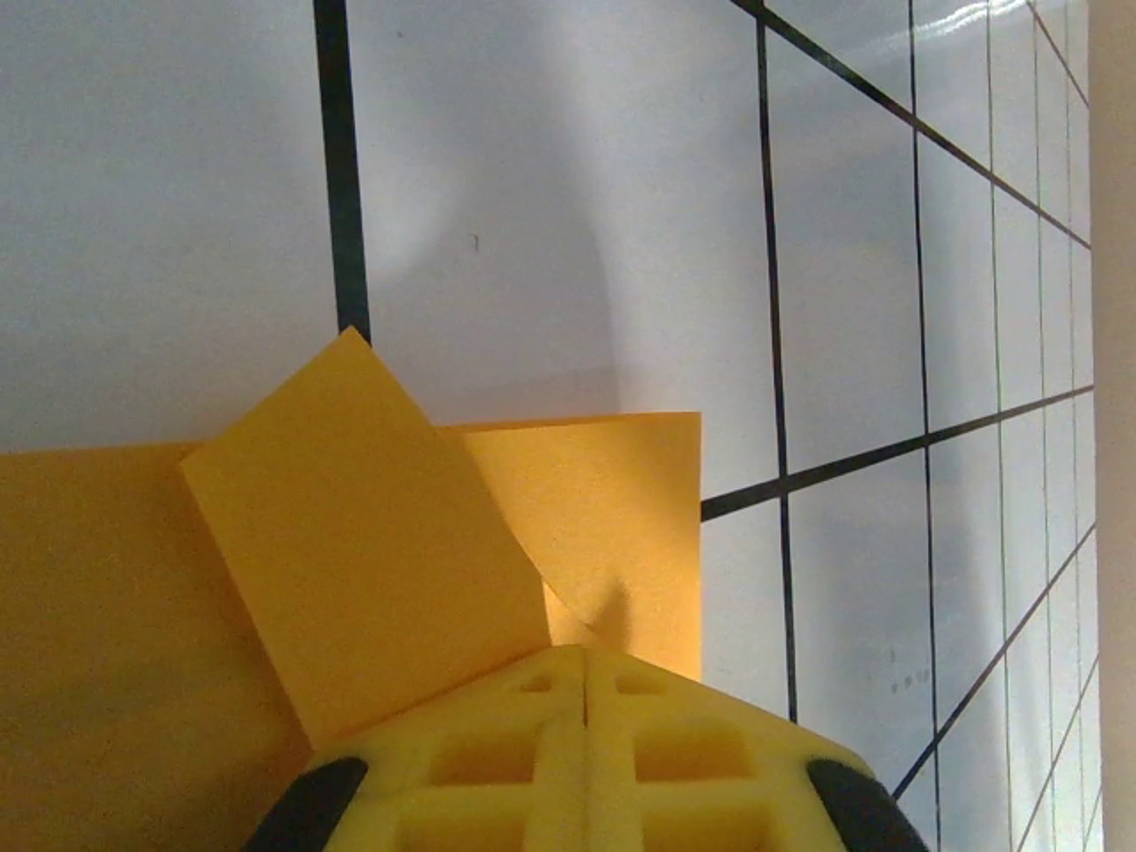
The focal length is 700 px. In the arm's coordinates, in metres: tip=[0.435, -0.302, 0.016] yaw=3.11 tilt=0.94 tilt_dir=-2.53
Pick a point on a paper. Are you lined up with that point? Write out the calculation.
Paper: at (604, 497)
Where the gripper would land if lowered straight down: (538, 675)
Offset right in the image ≈ 0.004 m
Offset up in the image ≈ 0.025 m
Image right, in the arm's axes = (cos(yaw), sin(yaw)) = (cos(3.11), sin(3.11)) = (-1.000, 0.032)
Image up, in the arm's axes = (-sin(yaw), cos(yaw)) = (-0.032, -1.000)
Move = offset right · image right + offset up · image up = 0.004 · (-1.000, 0.032) + 0.025 · (-0.032, -1.000) = (-0.005, -0.025) m
Target = tip + move = (0.435, -0.302) + (-0.005, -0.025) = (0.430, -0.327) m
Distance to move = √((-0.005)² + (-0.025)²) = 0.025 m
Lined up (within 0.02 m)? 0.025 ≥ 0.02, so no
